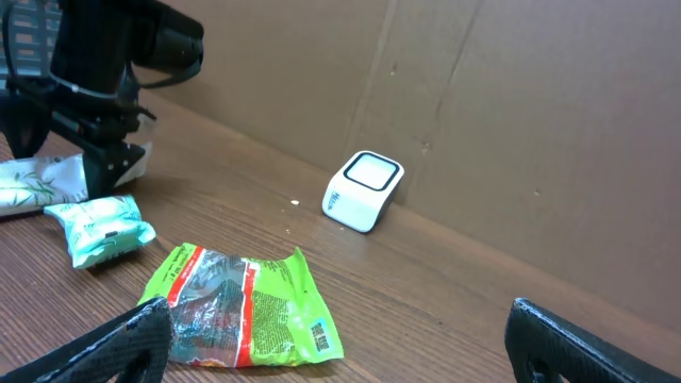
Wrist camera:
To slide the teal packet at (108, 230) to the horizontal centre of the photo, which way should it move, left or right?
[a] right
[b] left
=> a
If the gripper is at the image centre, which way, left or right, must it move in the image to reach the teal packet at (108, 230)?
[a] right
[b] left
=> b
